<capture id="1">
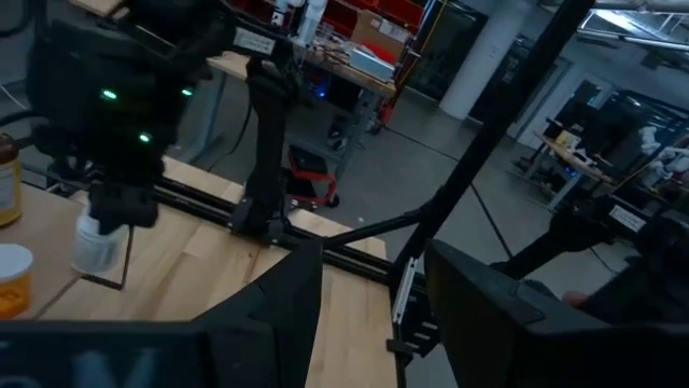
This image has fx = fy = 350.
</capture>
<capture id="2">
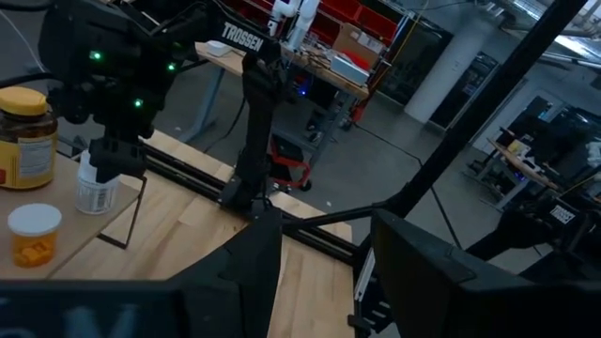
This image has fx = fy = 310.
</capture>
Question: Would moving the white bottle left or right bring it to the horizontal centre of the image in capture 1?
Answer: right

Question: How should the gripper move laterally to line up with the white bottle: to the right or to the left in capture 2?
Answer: left

